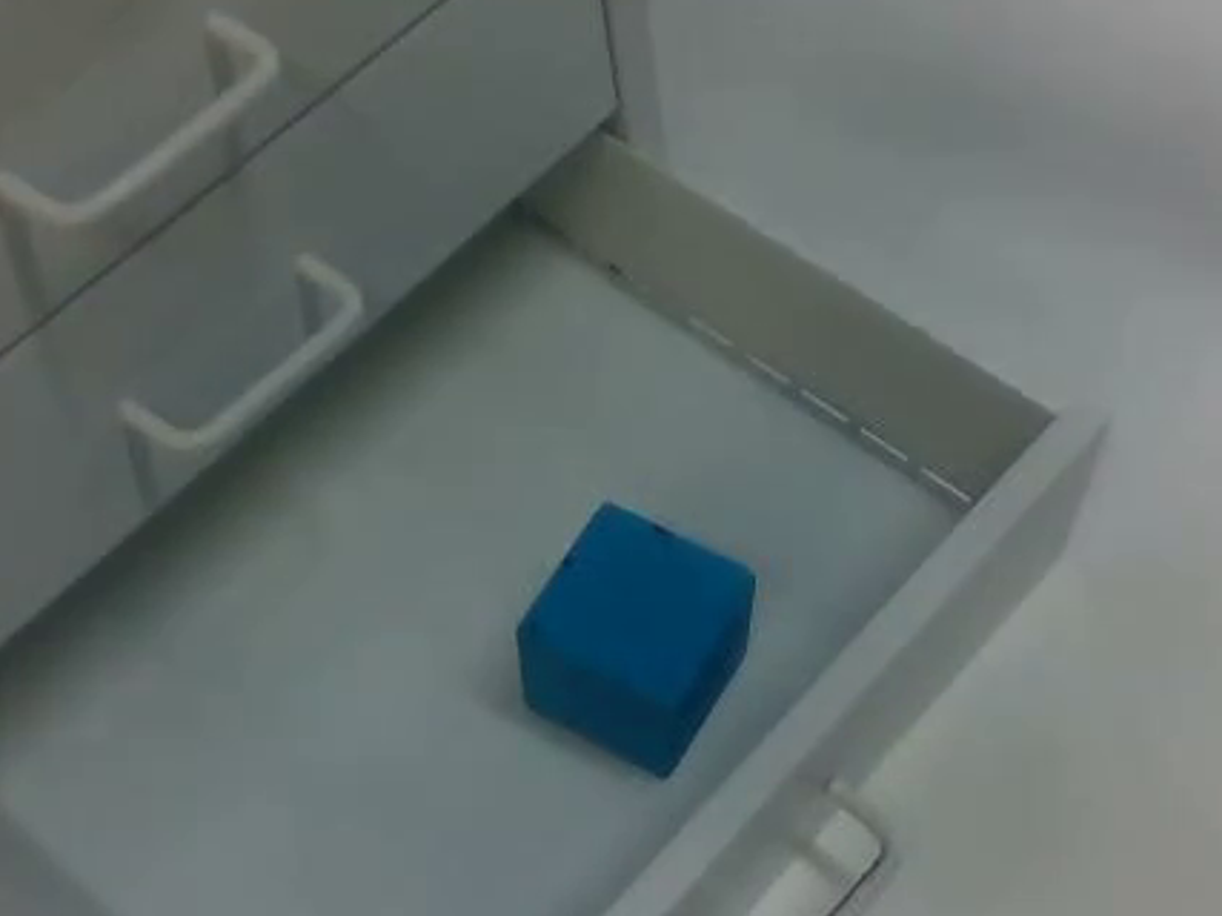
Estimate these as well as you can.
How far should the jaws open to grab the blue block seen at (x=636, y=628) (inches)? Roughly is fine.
2 inches.

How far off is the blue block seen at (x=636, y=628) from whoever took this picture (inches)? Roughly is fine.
19 inches.

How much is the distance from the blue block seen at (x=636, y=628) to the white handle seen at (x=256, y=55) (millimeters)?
174 millimeters.

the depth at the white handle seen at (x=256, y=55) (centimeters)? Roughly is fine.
41 centimeters.

